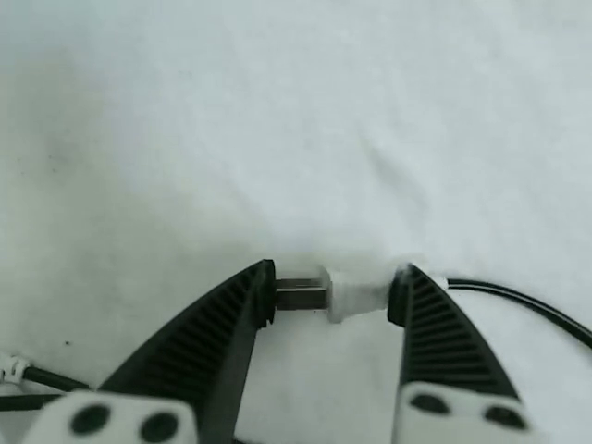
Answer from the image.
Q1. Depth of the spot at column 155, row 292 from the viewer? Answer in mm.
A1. 144 mm.

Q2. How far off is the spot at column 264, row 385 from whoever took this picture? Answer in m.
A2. 0.152 m.

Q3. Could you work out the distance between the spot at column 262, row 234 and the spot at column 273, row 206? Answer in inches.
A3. 0.4 in.

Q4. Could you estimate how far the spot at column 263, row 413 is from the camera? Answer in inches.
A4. 6.2 in.

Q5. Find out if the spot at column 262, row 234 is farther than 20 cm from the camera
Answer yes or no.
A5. No.

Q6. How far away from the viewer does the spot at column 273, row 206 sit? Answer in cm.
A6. 12.5 cm.

